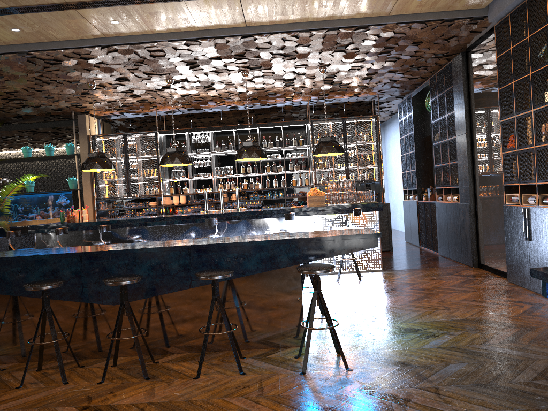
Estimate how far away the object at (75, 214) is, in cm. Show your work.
Opposite edges: (73, 205), (74, 222)
Physical size: about 29.9 cm
Apparent size = sqrt((74 - 73)^2 + (222 - 205)^2) = 17 px
Focal length: about 470 px
Depth = focal length * physical size / apparent size = 470 * 29.9 / 17 = 826.6 cm
